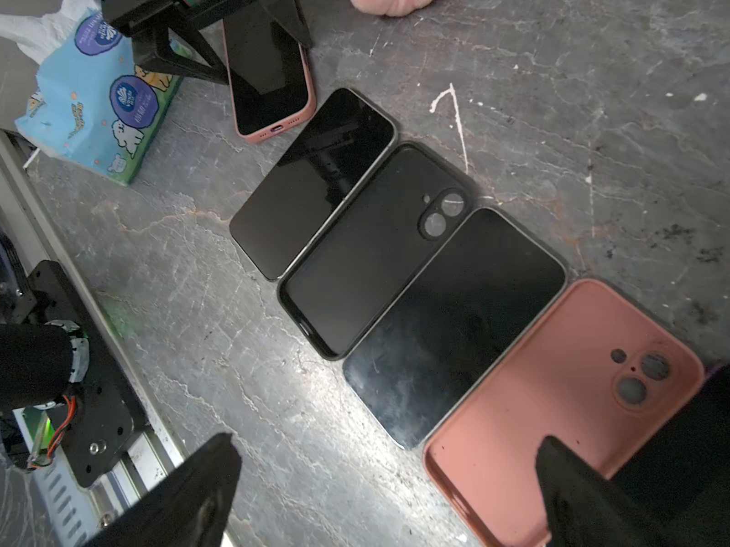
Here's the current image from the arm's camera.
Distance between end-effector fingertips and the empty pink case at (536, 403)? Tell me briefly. approx 0.125 m
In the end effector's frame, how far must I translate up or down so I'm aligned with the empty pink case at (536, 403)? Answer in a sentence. Shift 0.058 m down.
